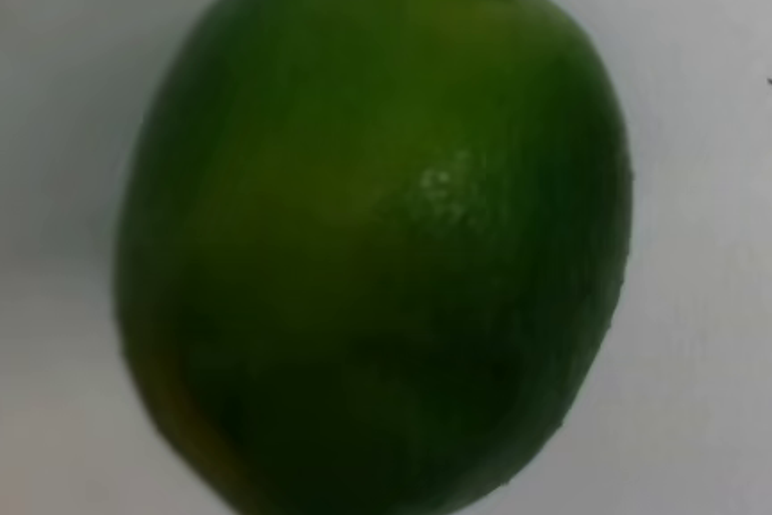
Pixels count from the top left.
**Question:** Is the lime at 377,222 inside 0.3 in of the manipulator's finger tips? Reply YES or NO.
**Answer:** NO

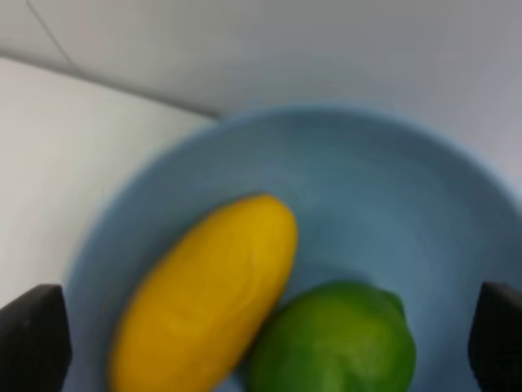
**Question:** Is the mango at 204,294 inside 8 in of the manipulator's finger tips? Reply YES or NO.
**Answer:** YES

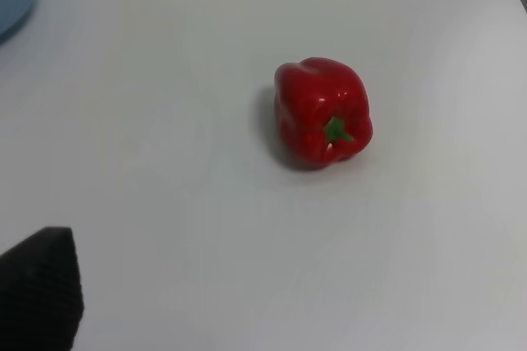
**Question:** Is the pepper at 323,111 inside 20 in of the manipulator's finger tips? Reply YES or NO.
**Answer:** YES

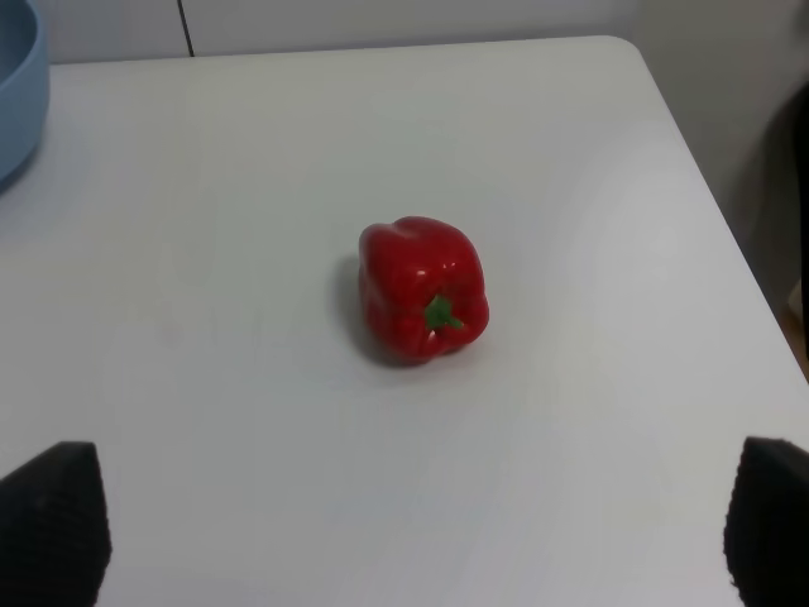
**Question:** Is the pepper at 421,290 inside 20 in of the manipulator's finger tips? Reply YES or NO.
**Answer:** YES

